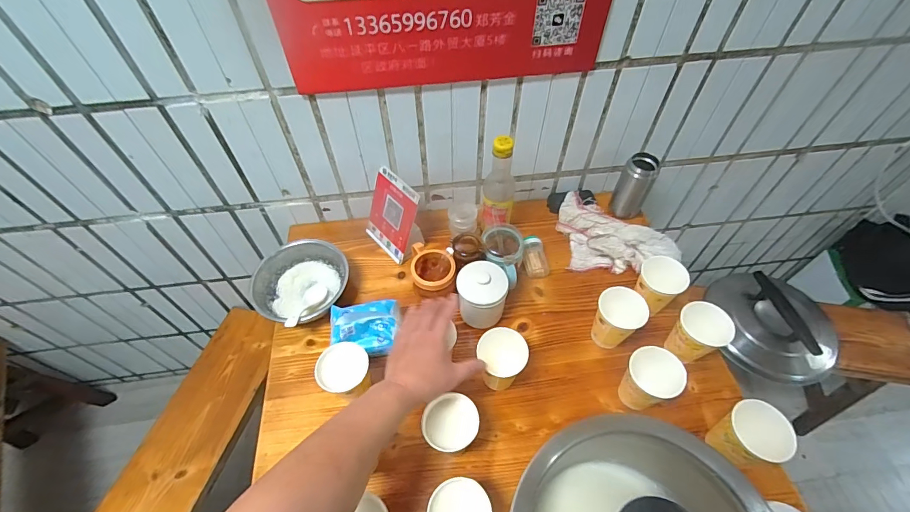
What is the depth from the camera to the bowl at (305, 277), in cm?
77.2
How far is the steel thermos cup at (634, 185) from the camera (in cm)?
85.5
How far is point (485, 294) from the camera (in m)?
0.676
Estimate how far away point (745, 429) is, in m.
0.542
